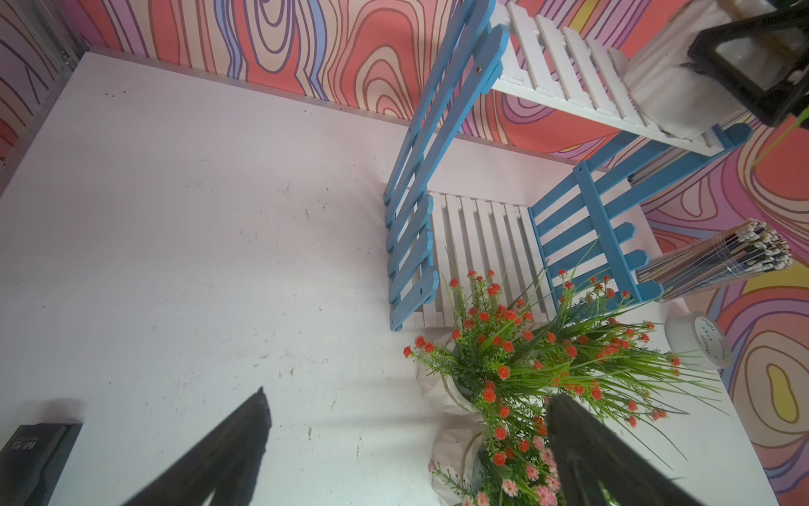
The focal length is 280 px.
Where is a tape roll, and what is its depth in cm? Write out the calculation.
Location: (695, 342)
Edge pixels: (669, 348), (724, 337)
Size in pixels = sqrt((724 - 669)**2 + (348 - 337)**2) = 56 px
True size ~ 11.3 cm
Depth = focal length * true size / size in pixels = 280 * 11.3 / 56 = 56.5 cm
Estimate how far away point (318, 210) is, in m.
0.416
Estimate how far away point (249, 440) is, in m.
0.085
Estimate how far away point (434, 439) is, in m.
0.345
